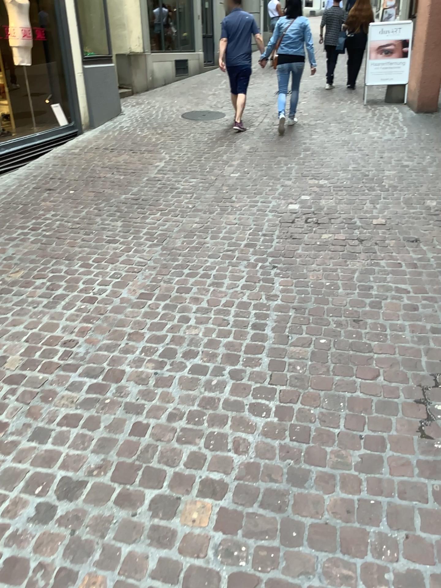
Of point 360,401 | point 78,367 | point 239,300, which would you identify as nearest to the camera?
point 360,401

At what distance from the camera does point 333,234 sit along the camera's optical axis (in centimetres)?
370

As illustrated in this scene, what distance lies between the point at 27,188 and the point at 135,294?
2.63 m

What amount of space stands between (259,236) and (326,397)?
1.80 metres

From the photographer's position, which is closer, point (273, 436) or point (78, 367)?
point (273, 436)

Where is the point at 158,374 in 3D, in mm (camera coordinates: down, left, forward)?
(422, 296, 2369)

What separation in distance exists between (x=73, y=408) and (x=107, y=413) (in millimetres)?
168

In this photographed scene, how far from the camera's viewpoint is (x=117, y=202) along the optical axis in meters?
4.53

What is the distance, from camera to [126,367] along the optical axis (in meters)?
2.43

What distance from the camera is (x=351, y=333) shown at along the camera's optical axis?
259 cm

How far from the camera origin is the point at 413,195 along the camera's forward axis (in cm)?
435

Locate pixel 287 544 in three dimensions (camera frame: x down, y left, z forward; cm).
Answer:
(83, -22, 158)

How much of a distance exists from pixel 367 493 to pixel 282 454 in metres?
0.34

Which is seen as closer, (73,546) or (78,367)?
(73,546)

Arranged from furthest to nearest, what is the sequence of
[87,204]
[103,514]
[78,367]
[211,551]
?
[87,204] > [78,367] > [103,514] > [211,551]

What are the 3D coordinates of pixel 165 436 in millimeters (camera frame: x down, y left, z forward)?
(614, 223, 2012)

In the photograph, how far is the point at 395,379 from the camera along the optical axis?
7.39 ft

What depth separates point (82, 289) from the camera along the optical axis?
123 inches

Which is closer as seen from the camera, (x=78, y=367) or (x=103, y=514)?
(x=103, y=514)

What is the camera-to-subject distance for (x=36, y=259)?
139 inches

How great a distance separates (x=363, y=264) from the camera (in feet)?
10.7

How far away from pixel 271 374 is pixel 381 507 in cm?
80

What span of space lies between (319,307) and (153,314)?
961 mm
